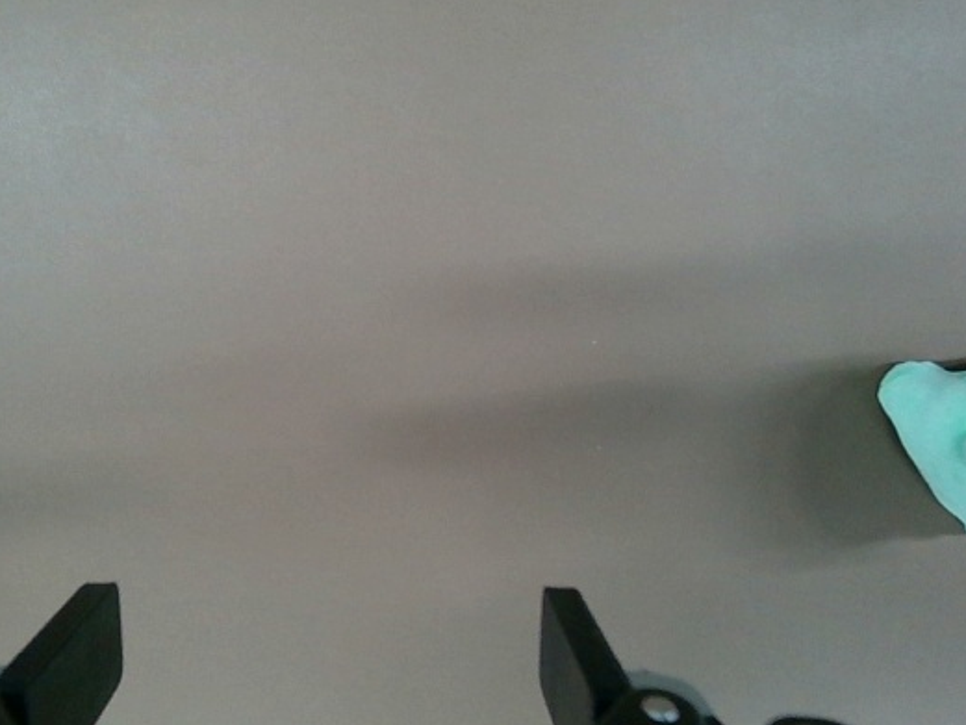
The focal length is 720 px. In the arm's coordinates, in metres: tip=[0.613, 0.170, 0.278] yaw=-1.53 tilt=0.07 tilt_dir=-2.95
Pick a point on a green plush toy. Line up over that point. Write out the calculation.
Green plush toy: pixel (926, 397)
Where the gripper would land: (357, 355)
Offset right in the picture: about 0.334 m
Offset up in the picture: about -0.024 m
Picture right, in the arm's axes = (cos(yaw), sin(yaw)) = (cos(-1.53), sin(-1.53)) = (0.041, -0.999)
Picture up, in the arm's axes = (-sin(yaw), cos(yaw)) = (0.999, 0.041)
Move = offset right * picture right + offset up * picture up = 0.334 * (0.041, -0.999) + (-0.024) * (0.999, 0.041) = (-0.010, -0.335) m
New position = tip + move = (0.613, 0.170) + (-0.010, -0.335) = (0.603, -0.165) m
Length of the move = sqrt((-0.010)^2 + (-0.335)^2) = 0.335 m
Lined up before moving (within 0.02 m)? 0.335 >= 0.02, so no
